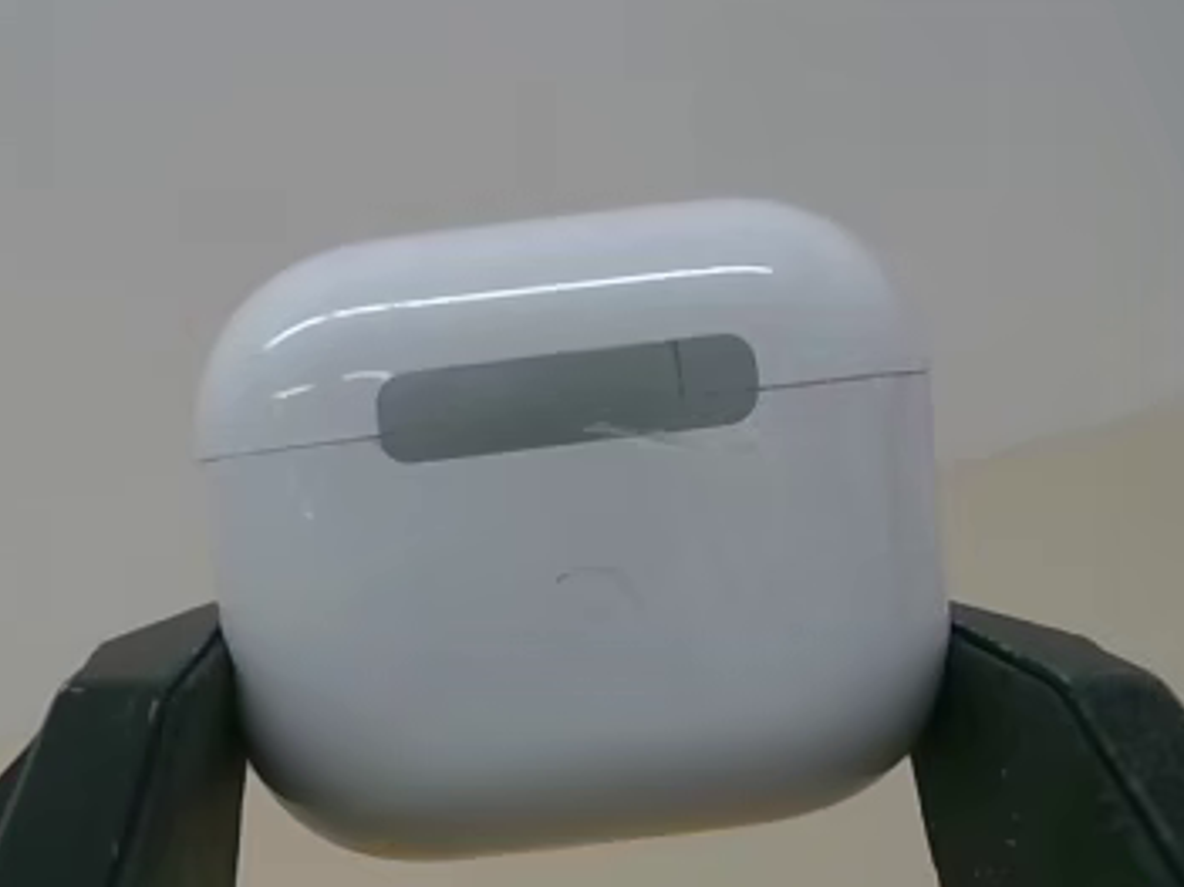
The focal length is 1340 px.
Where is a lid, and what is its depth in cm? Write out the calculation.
Location: (362, 315)
Endpoints: (209, 359), (882, 277)
Span in pixels = √((882 - 209)² + (359 - 277)²) = 678 px
True span ≈ 4.5 cm
Distance = focal length × true span / span in pixels = 1340 × 4.5 / 678 = 8.9 cm
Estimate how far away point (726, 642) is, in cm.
8.6
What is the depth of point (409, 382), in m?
0.085
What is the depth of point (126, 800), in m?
0.071
